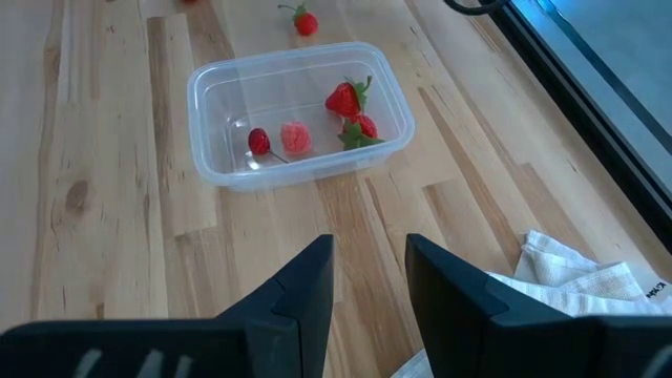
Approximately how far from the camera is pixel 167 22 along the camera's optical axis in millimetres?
385

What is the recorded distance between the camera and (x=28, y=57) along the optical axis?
0.35 m

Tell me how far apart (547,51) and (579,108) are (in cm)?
8.5

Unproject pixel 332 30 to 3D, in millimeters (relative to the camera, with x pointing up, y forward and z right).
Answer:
(190, 399, -8)

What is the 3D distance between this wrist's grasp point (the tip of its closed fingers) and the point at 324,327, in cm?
3.2

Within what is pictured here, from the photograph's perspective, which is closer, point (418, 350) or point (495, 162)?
point (418, 350)

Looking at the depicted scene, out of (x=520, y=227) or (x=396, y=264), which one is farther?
(x=520, y=227)

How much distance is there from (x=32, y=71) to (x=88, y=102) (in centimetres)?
7.5

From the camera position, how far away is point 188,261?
0.26 metres

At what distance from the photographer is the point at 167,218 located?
278mm

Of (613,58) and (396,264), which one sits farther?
(613,58)

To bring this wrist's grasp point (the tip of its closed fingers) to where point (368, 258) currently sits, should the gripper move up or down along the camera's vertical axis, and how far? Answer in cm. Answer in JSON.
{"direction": "down", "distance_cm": 3.5}

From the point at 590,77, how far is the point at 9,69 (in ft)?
5.85

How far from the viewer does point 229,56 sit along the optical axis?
0.37m

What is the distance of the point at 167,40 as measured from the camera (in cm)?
37.2

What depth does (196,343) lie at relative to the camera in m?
0.04

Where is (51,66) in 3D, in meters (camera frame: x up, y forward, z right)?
(0.128, 0.343, -0.292)

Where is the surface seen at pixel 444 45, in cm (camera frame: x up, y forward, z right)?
(17.4, 40.2, 12.5)

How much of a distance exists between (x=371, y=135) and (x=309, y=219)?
101 millimetres

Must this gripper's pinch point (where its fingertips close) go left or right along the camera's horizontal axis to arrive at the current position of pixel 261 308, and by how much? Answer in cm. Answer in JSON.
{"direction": "left", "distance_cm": 2.5}

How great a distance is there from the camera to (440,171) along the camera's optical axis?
320 millimetres

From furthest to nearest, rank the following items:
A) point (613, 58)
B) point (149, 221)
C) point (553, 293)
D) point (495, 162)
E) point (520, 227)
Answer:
point (613, 58) > point (495, 162) > point (520, 227) > point (149, 221) > point (553, 293)

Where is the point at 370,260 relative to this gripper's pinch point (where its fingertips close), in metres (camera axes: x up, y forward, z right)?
(-0.037, 0.166, 0.014)

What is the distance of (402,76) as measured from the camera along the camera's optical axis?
14.68 inches

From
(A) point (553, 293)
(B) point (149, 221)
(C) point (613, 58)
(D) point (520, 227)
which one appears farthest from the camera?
(C) point (613, 58)

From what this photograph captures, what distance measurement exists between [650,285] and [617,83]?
1563 millimetres

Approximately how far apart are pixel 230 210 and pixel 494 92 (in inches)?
11.90
